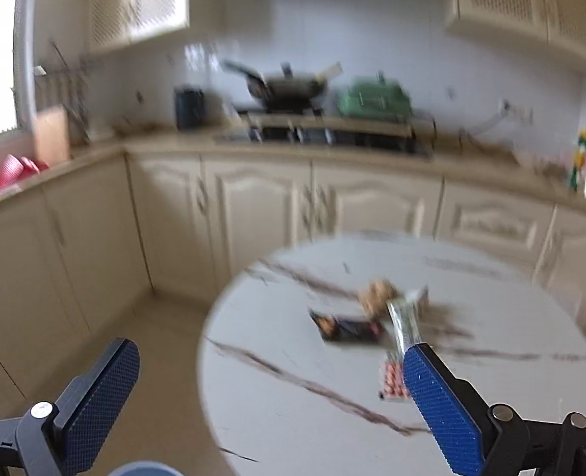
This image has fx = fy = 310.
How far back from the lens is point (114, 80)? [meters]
Around 1.525 meters.
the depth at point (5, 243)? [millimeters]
The depth is 670 millimeters.
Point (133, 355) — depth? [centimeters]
9.2 centimeters, roughly.
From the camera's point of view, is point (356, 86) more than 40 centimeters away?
yep
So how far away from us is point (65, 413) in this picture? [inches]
Its depth is about 2.2 inches.
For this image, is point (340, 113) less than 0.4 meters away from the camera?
nope
